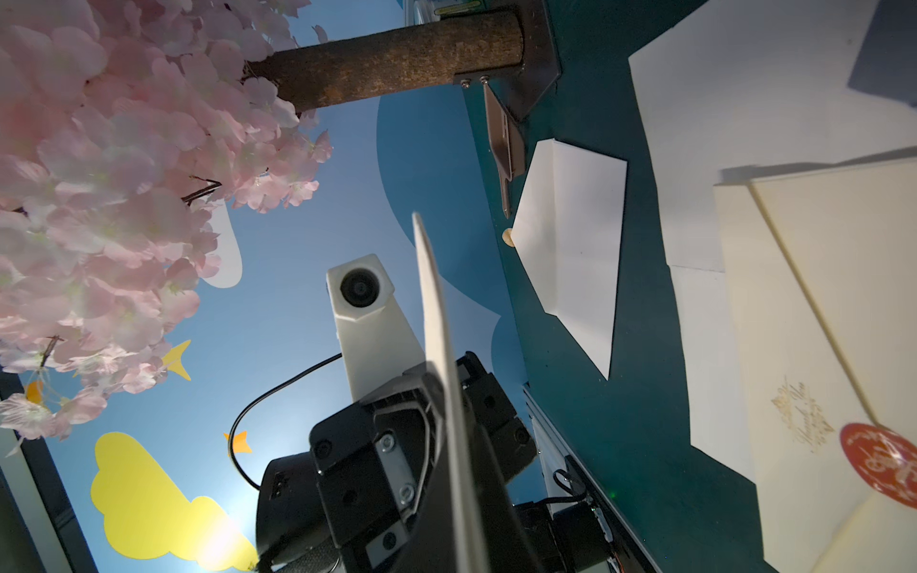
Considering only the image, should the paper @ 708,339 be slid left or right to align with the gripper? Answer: Left.
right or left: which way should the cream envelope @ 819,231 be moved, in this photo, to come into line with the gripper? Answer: Left.
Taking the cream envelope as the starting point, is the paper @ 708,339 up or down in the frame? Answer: Down.
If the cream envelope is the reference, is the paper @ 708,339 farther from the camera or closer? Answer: Farther.
